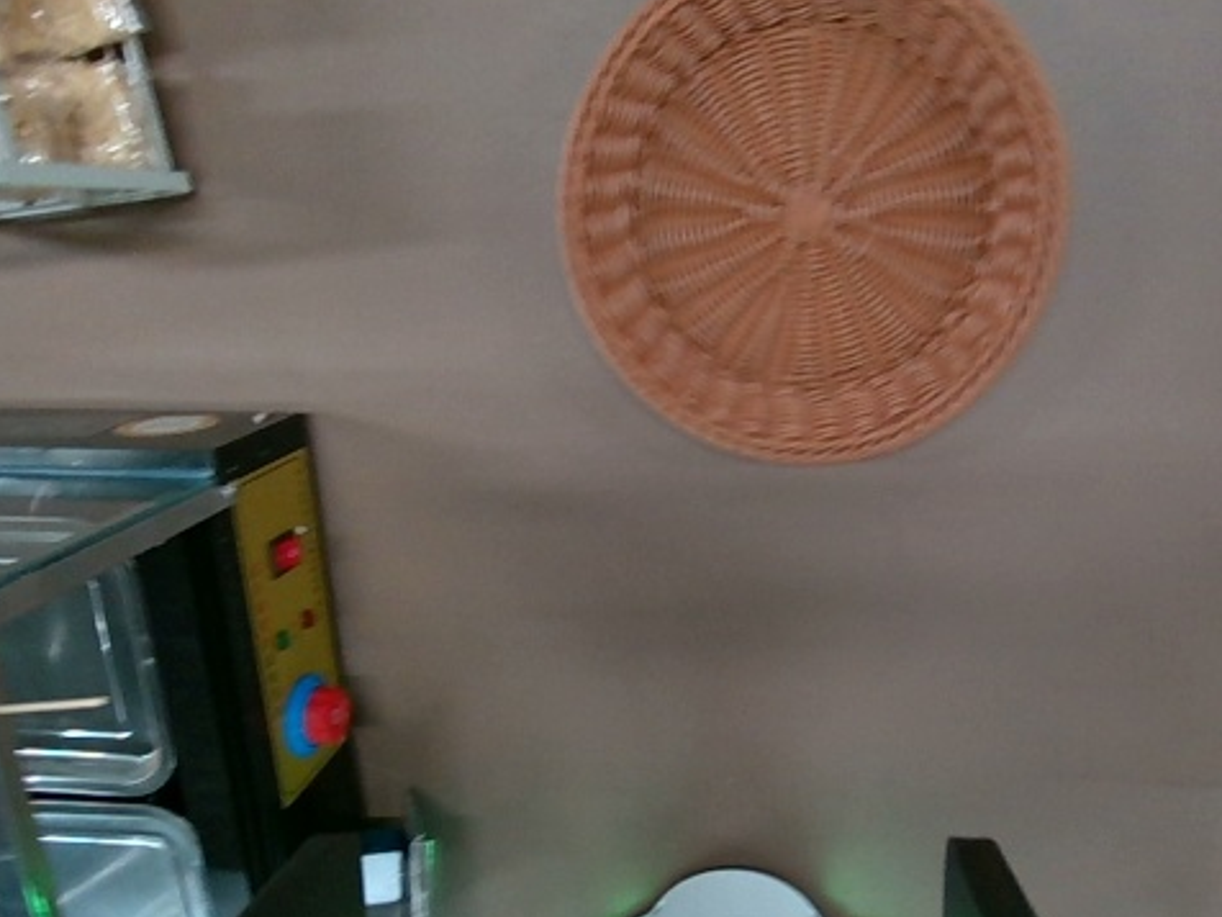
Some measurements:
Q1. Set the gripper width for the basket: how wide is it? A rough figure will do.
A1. Approx. 29cm

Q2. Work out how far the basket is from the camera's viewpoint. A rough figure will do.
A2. Approx. 62cm

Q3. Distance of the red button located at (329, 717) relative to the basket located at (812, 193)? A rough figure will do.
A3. Approx. 49cm

